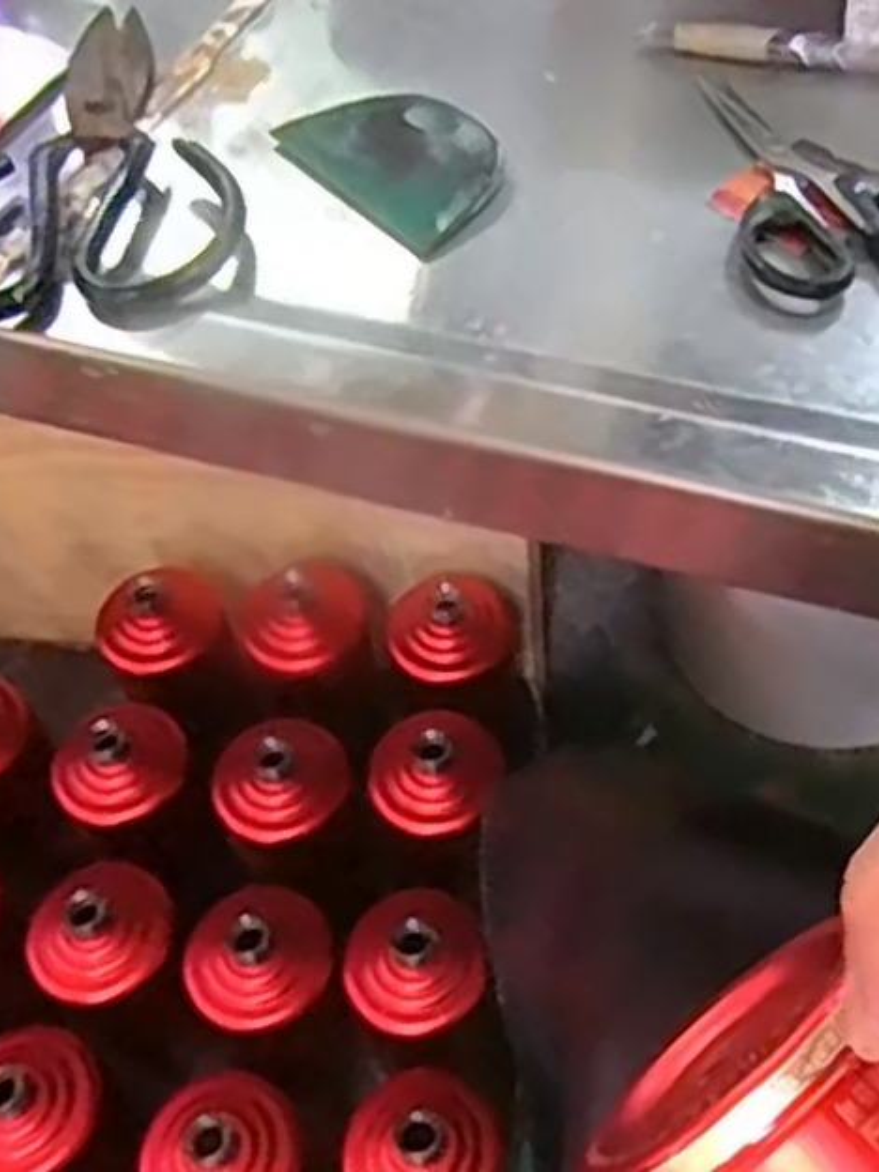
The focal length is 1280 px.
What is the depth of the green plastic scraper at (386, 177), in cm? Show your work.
Edge pixels: (282, 124), (447, 248)
Real size ≈ 7.3 cm
Size in the image = √((447 − 282)² + (248 − 124)²) = 206 px
Distance = focal length × real size ÷ size in the image = 1280 × 7.3 ÷ 206 = 45.4 cm
